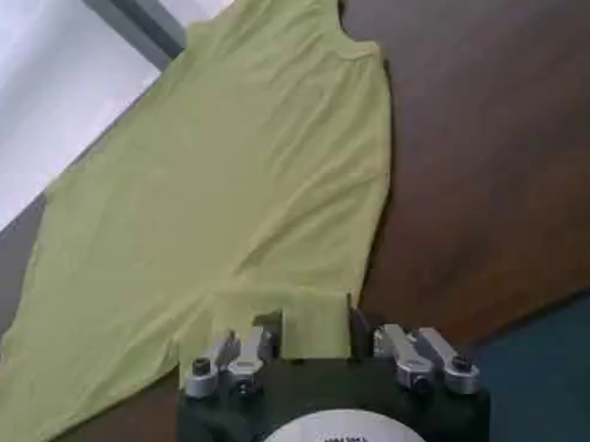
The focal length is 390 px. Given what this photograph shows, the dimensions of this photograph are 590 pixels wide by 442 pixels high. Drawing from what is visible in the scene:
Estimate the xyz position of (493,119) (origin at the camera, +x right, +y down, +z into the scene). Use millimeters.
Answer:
(120, -61, 235)

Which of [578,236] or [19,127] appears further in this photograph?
[19,127]

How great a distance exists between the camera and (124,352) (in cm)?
34.5

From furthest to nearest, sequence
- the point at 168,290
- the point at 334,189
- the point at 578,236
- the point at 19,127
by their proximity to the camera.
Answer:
the point at 19,127 > the point at 168,290 > the point at 334,189 > the point at 578,236

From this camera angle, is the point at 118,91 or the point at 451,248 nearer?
the point at 451,248

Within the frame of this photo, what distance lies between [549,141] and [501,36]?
9.5 centimetres

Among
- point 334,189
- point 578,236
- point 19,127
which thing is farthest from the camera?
point 19,127

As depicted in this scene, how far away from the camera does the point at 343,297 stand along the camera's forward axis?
0.765 ft

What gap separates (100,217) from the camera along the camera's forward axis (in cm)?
51.2

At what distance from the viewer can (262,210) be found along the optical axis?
0.319 m

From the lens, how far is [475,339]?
187 millimetres

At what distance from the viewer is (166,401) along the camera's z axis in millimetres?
294

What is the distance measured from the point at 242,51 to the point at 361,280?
36.4 cm

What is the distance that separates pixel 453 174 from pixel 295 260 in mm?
117

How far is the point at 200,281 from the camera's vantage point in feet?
1.072

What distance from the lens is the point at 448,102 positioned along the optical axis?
261 millimetres

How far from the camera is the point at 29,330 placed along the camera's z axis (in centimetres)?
48.1

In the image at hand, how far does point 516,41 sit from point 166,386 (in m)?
0.348

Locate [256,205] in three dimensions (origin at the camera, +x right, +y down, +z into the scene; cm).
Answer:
(-3.2, -1.2, 32.6)

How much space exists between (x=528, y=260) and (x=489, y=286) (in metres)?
0.022

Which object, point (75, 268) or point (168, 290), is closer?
point (168, 290)

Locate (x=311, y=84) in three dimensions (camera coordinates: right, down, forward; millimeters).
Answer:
(15, -125, 360)

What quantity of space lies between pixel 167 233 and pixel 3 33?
0.615m
